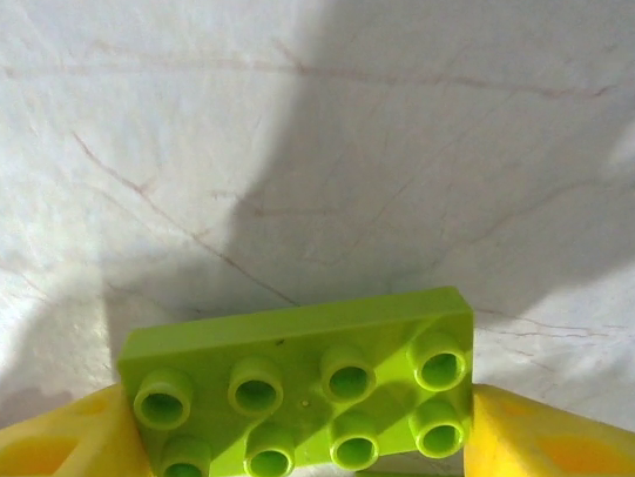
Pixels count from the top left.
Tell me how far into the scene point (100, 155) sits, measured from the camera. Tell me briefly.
Somewhere near 3.5 in.
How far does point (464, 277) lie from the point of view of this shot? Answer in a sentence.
It's roughly 4.1 in from the lens.
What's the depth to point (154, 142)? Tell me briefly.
Roughly 3.5 in.
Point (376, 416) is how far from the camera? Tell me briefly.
Roughly 3.4 in from the viewpoint.
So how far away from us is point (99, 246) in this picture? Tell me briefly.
3.7 in, roughly.
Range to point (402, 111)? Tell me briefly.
Close to 3.6 in.
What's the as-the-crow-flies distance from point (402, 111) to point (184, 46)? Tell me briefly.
About 1.7 in apart.
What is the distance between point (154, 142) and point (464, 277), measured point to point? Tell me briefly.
2.8 in or so.
